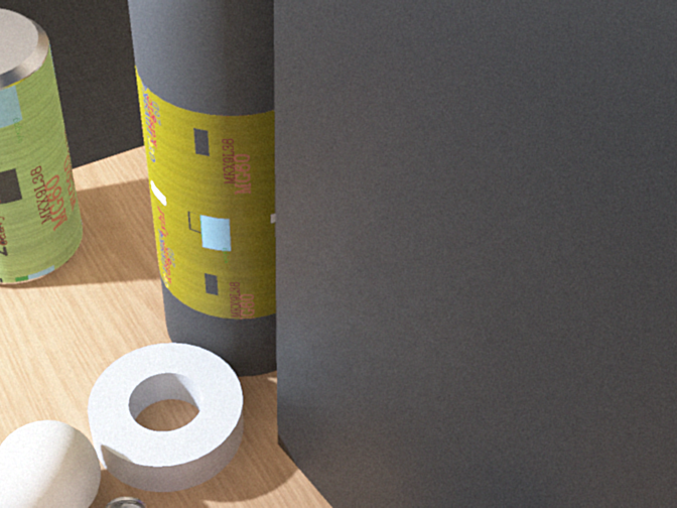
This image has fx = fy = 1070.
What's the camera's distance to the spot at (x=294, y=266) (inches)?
About 14.9 inches.

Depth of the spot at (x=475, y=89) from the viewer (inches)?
About 10.0 inches.

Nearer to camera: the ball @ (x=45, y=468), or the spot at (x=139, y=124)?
The ball @ (x=45, y=468).

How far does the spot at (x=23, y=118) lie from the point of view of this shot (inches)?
About 18.3 inches.

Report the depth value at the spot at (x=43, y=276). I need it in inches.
About 21.0 inches.

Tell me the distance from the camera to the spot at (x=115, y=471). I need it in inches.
About 17.7 inches.

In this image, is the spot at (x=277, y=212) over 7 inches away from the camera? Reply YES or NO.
YES.

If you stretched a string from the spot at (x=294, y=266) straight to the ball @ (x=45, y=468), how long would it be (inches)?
About 5.0 inches.

